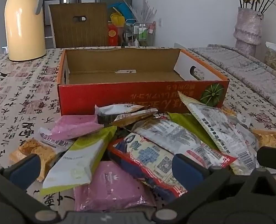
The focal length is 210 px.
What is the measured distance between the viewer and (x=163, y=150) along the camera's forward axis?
0.709 feet

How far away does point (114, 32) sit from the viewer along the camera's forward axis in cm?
198.8

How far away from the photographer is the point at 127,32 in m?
2.284

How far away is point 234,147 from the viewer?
0.809 ft

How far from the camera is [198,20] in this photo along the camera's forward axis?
135.5cm

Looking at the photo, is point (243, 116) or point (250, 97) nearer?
point (243, 116)

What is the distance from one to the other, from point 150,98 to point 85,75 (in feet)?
0.763

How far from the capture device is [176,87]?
358 millimetres

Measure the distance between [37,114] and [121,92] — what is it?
163mm

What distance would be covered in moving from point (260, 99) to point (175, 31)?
139.8cm

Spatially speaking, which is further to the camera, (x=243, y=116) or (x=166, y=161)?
(x=243, y=116)

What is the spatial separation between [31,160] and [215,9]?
136.9 centimetres

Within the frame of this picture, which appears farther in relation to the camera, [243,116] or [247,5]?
[247,5]

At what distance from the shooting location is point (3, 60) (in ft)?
1.989

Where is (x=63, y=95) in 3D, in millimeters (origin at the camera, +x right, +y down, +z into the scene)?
(-116, -26, 308)

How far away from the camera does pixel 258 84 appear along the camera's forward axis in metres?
0.576

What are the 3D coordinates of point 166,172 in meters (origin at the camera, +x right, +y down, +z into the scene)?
(0.029, 0.059, 0.196)
